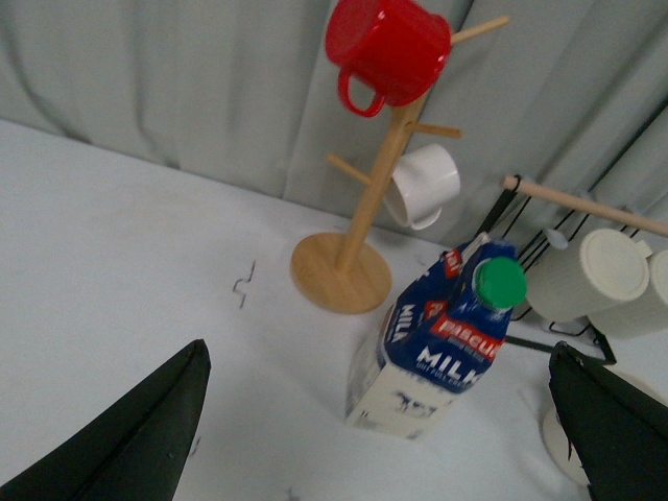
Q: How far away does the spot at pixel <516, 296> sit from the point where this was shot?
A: The camera is 0.247 meters from the spot at pixel <516, 296>.
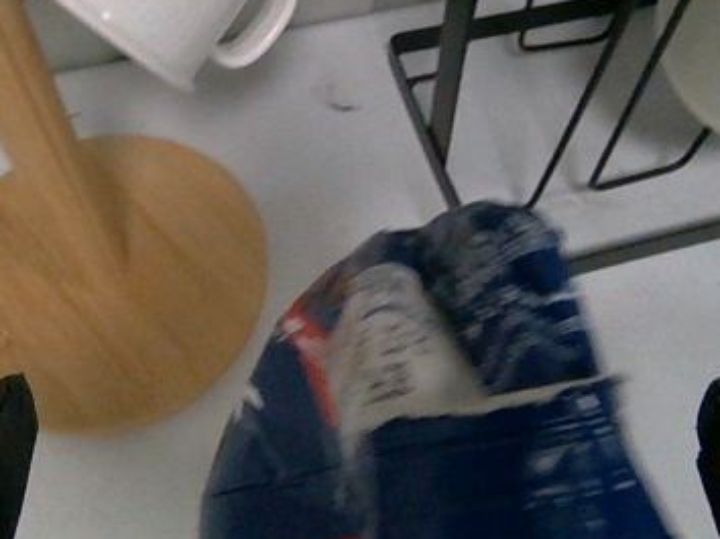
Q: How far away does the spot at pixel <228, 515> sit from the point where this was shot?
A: The camera is 0.143 meters from the spot at pixel <228, 515>.
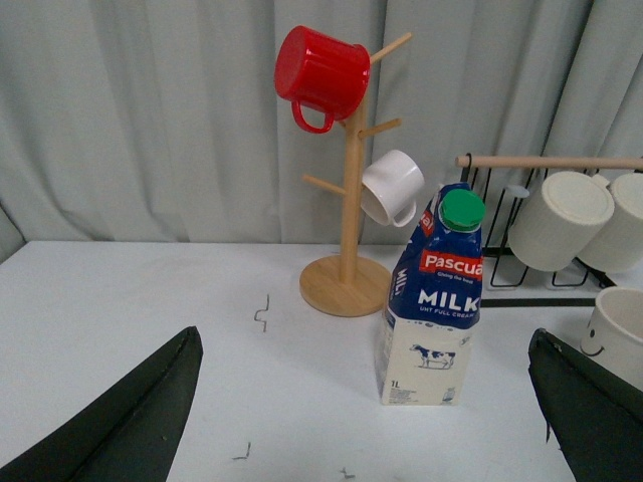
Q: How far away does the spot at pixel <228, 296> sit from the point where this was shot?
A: The camera is 0.524 meters from the spot at pixel <228, 296>.
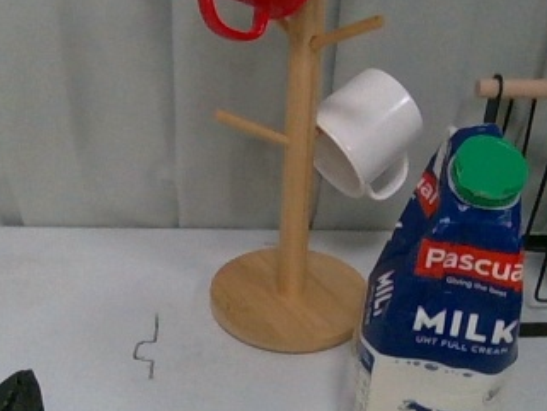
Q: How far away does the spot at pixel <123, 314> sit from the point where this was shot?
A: The camera is 0.520 meters from the spot at pixel <123, 314>.
